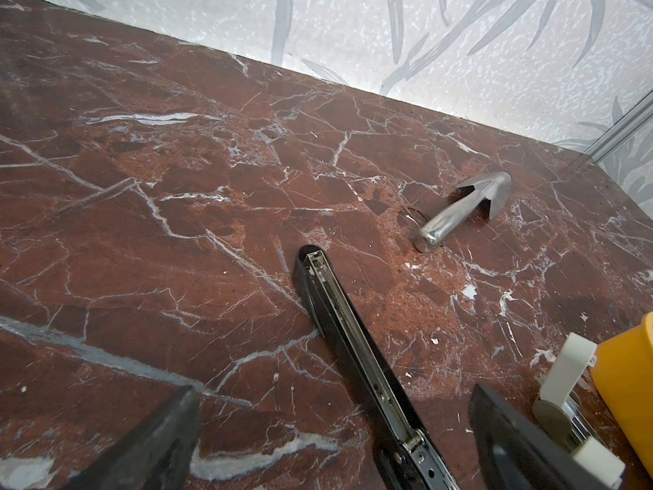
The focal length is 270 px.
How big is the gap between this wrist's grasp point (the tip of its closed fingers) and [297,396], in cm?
10.2

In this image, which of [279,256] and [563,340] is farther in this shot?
[563,340]

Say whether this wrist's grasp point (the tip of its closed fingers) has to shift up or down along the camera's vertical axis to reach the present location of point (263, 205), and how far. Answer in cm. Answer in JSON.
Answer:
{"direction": "up", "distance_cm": 8.6}

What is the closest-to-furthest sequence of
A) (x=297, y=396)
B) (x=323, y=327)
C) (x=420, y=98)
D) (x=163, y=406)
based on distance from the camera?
1. (x=163, y=406)
2. (x=297, y=396)
3. (x=323, y=327)
4. (x=420, y=98)

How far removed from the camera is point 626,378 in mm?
230

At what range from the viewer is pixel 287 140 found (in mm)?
338

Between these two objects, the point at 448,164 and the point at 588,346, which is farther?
the point at 448,164

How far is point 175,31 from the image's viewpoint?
42.4 centimetres

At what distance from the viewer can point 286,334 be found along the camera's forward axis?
205 millimetres

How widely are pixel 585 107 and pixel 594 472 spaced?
75.8 centimetres

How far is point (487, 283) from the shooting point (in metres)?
0.297

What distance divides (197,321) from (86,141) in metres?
0.194

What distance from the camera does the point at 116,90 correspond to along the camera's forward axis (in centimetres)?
30.1

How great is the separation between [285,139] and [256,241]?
150 mm

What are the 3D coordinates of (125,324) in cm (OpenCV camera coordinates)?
(-12.8, 4.8, 18.0)

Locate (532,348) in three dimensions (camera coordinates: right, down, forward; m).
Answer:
(0.202, 0.094, 0.264)

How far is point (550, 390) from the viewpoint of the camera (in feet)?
0.680

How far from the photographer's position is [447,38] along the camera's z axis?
473mm

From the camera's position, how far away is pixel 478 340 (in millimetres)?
250

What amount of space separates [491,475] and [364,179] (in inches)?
11.48

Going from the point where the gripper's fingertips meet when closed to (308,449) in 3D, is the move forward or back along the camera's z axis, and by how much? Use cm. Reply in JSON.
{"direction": "forward", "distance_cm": 7.5}

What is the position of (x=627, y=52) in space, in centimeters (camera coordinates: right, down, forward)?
(59.4, -35.6, 52.4)

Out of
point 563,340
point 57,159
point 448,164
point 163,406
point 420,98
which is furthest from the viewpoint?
point 420,98

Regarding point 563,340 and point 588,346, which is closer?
point 588,346

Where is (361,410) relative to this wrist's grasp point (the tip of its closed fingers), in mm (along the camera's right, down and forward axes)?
(23, 56, 95)

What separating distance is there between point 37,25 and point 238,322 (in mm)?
413

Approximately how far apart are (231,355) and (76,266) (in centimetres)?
12.0
